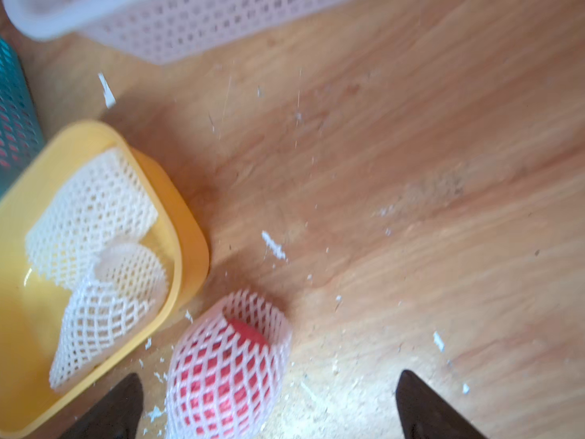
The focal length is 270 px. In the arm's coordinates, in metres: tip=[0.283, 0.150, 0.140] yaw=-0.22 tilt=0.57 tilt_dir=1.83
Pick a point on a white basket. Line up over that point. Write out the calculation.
White basket: pixel (163, 30)
Spot straight below the gripper: (317, 305)
Offset right in the image: about -0.115 m
Offset up in the image: about 0.201 m
Image right, in the arm's axes = (cos(yaw), sin(yaw)) = (cos(-0.22), sin(-0.22)) = (0.976, -0.218)
Image up, in the arm's axes = (-sin(yaw), cos(yaw)) = (0.218, 0.976)
Move = offset right * image right + offset up * image up = -0.115 * (0.976, -0.218) + 0.201 * (0.218, 0.976) = (-0.068, 0.221) m
Target = tip + move = (0.283, 0.150) + (-0.068, 0.221) = (0.215, 0.371) m
Distance to move = sqrt((-0.068)^2 + 0.221^2) = 0.231 m
Lined up before the move (within 0.02 m)? 0.231 >= 0.02, so no
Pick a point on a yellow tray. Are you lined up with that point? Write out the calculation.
Yellow tray: pixel (4, 306)
Spot straight below the gripper: (317, 305)
Offset right in the image: about -0.328 m
Offset up in the image: about -0.019 m
Image right, in the arm's axes = (cos(yaw), sin(yaw)) = (cos(-0.22), sin(-0.22)) = (0.976, -0.218)
Image up, in the arm's axes = (-sin(yaw), cos(yaw)) = (0.218, 0.976)
Move = offset right * image right + offset up * image up = -0.328 * (0.976, -0.218) + (-0.019) * (0.218, 0.976) = (-0.324, 0.053) m
Target = tip + move = (0.283, 0.150) + (-0.324, 0.053) = (-0.041, 0.203) m
Distance to move = sqrt((-0.324)^2 + 0.053^2) = 0.328 m
Lined up (within 0.02 m)? 0.328 >= 0.02, so no
